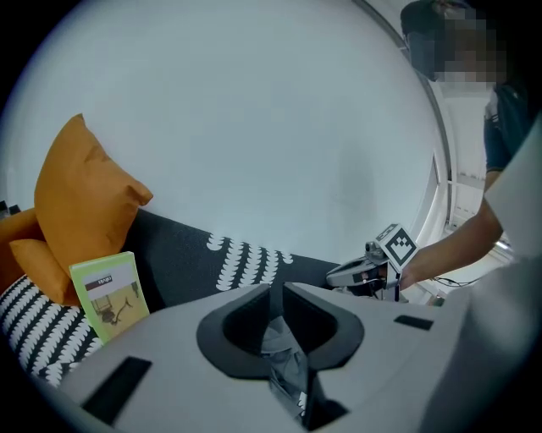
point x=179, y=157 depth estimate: 322 mm
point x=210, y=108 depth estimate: 303 mm
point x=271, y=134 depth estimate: 378 mm
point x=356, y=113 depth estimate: 426 mm
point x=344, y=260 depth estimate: 635 mm
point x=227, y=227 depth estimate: 421 mm
